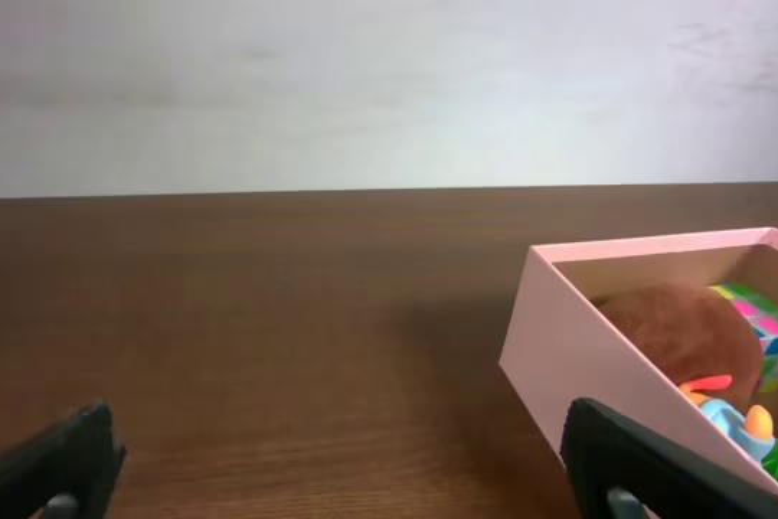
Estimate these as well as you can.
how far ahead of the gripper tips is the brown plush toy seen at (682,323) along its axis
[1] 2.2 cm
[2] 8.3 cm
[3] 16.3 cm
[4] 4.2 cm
3
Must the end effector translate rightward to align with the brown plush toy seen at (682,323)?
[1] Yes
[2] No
1
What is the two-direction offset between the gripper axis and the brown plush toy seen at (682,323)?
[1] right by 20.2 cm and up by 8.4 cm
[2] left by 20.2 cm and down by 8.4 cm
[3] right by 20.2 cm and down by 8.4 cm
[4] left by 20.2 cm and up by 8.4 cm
3
